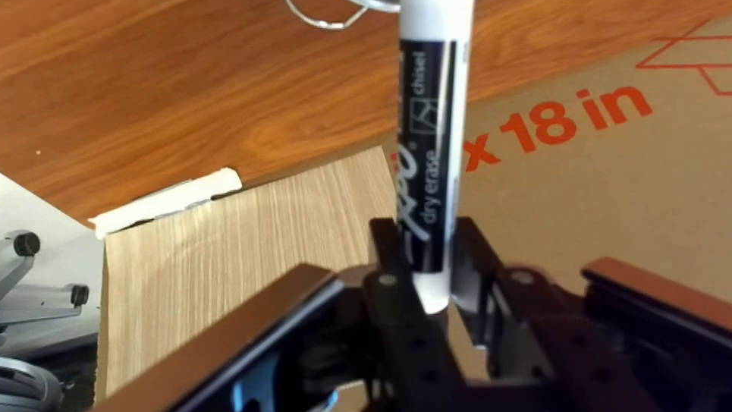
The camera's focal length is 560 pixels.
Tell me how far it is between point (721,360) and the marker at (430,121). About 0.078 metres apart.
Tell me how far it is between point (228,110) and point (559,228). About 0.205 metres apart.
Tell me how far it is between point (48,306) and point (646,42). About 2.405 metres apart.
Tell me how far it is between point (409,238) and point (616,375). About 0.075 metres apart.
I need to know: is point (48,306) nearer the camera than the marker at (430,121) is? no
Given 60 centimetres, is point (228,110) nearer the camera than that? yes
